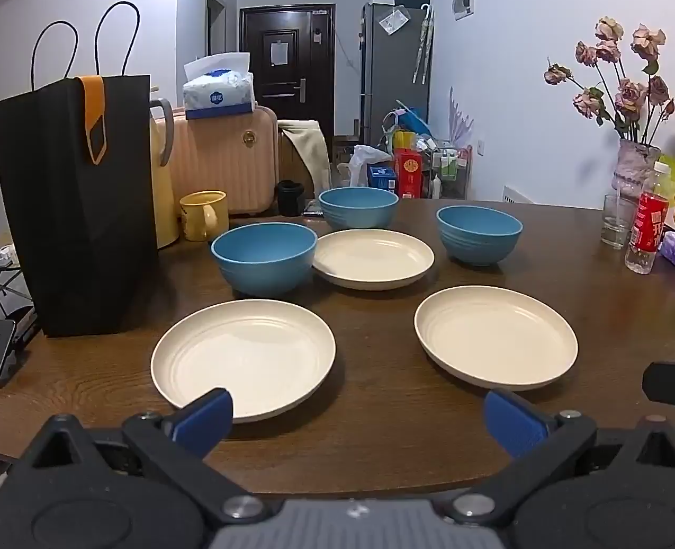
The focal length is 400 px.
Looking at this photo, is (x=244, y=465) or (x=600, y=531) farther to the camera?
(x=244, y=465)

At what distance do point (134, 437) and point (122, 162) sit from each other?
1.764 feet

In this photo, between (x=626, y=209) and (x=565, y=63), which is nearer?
(x=626, y=209)

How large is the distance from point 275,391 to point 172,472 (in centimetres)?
32.1

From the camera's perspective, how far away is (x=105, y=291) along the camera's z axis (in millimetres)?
453

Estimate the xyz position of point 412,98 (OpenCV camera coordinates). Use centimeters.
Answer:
(63.8, -154.4, 318.5)

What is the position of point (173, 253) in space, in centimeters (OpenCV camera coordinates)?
(-31.0, -4.3, 70.2)

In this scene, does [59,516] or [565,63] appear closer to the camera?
[59,516]

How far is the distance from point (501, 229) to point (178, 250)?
601 mm

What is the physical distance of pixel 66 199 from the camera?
38.4 cm

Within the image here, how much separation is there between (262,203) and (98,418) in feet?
1.990

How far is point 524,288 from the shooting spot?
57.3 centimetres

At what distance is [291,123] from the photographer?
1072mm

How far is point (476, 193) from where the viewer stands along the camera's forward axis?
2.268m

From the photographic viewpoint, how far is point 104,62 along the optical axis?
2.359m

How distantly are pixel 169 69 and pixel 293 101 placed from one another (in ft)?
8.187

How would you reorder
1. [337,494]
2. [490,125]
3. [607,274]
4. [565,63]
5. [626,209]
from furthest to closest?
[490,125], [565,63], [626,209], [607,274], [337,494]

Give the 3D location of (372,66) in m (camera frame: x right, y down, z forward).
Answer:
(0.281, -1.788, 3.058)

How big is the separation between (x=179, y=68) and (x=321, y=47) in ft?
8.244

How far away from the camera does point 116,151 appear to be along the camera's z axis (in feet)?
1.558

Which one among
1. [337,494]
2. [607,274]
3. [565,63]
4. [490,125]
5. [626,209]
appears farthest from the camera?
[490,125]

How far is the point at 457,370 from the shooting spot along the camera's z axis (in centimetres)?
37.2

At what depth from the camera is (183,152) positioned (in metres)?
0.785
